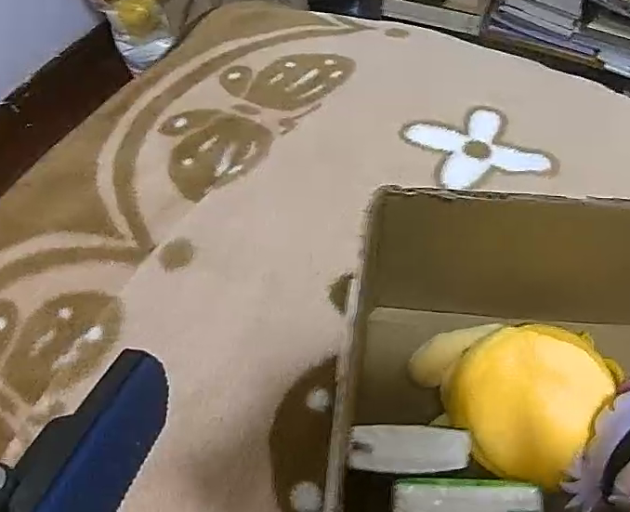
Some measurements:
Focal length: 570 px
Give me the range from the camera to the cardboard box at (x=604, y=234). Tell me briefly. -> Maybe 0.24 m.
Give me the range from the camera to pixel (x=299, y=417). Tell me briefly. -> Maybe 0.30 m.
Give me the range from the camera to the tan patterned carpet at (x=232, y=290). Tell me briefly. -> Maybe 0.35 m.
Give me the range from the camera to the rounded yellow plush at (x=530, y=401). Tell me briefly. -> Maybe 0.24 m.
